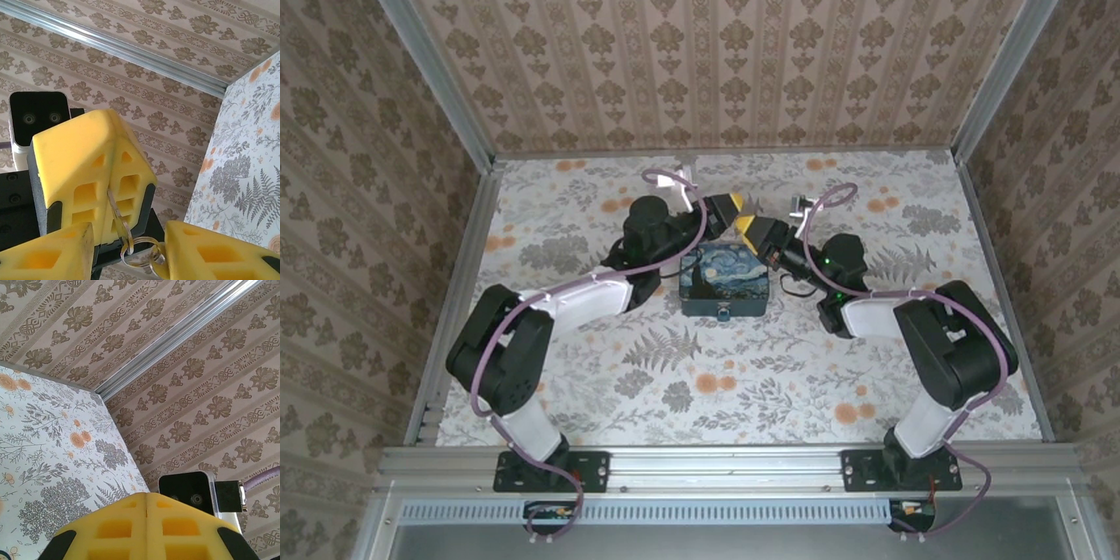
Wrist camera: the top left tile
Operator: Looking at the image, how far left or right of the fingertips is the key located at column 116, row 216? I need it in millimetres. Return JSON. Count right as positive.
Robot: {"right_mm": -6}
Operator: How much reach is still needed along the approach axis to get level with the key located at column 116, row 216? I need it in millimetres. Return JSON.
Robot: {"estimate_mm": 9}
